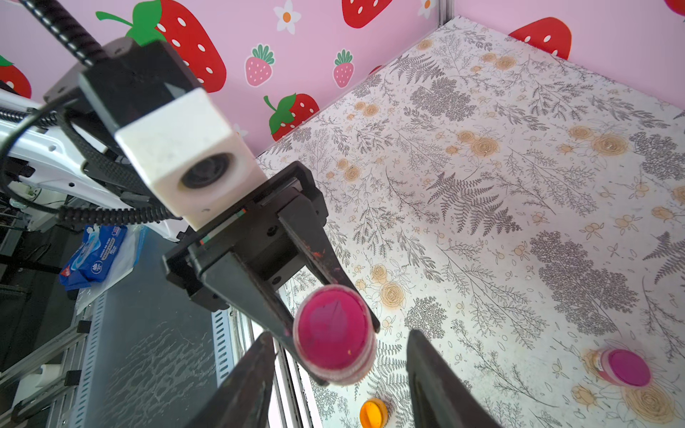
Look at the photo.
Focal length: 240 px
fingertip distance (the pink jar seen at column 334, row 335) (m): 0.006
